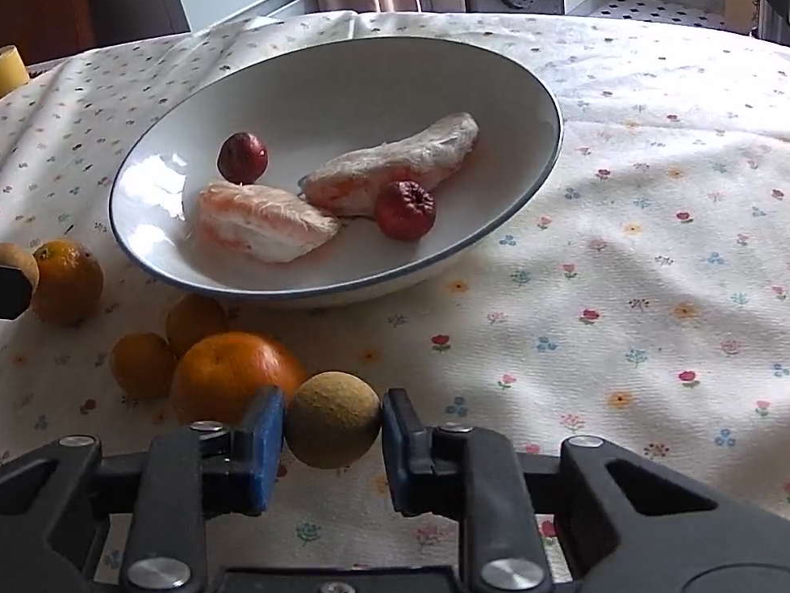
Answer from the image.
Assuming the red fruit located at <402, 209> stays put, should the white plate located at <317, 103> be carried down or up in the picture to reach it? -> down
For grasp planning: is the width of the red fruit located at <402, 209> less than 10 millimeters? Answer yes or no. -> no
